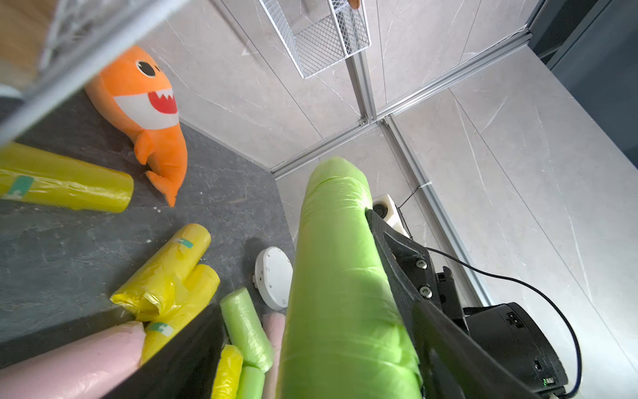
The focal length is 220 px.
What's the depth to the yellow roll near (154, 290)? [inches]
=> It's about 10.2 inches away.
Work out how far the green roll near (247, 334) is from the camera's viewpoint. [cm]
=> Its depth is about 37.8 centimetres.
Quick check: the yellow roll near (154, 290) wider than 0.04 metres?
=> Yes.
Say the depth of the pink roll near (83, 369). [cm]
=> Around 19.1 centimetres.
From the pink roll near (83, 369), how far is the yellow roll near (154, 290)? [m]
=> Close to 0.078 metres.
